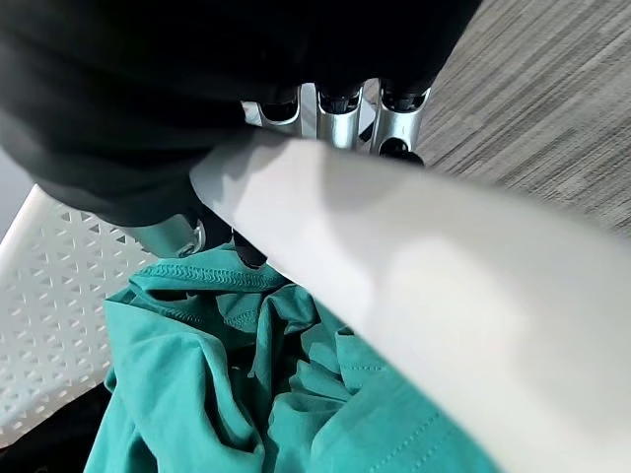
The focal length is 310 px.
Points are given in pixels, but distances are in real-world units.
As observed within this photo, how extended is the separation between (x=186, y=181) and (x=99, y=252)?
13.0 centimetres

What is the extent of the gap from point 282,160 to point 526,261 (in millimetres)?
50

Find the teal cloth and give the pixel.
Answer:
(246, 375)

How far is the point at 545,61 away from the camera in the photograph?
846 mm

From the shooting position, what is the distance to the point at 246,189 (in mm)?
77

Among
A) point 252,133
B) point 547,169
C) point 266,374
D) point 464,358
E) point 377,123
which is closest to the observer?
point 464,358

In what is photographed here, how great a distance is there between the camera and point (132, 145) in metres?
0.060

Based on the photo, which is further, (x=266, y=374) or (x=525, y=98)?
(x=525, y=98)

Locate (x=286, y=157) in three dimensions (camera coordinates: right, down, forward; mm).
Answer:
(-3, -21, 71)

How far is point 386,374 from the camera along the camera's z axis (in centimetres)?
9.0

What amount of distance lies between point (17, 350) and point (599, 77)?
113.5 centimetres

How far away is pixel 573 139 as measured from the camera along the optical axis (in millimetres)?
720

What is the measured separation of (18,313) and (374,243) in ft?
0.687

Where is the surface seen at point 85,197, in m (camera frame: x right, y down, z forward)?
(-0.047, -0.012, 0.069)

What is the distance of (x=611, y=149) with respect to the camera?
655 millimetres

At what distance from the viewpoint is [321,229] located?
64mm

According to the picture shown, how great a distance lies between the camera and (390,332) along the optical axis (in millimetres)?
60

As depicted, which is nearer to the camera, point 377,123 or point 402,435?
point 402,435
